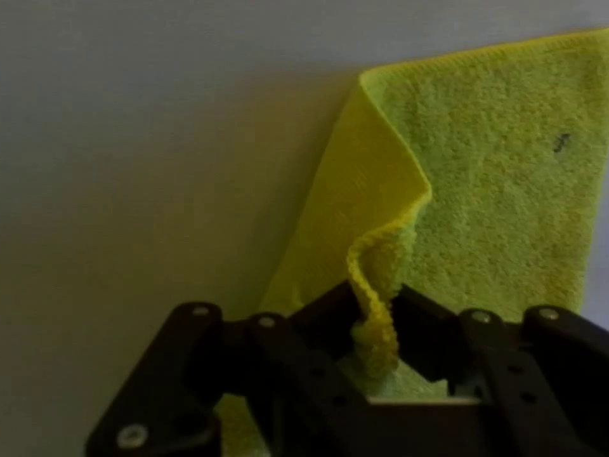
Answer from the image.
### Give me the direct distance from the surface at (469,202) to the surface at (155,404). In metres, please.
0.168 metres.

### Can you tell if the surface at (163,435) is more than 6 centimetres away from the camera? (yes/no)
Yes.

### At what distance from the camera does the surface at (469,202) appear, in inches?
8.4 inches.

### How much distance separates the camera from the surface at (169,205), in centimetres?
16.6 centimetres.

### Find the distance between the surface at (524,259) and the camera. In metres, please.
0.235 metres.

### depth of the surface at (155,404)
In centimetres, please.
9.0 centimetres.

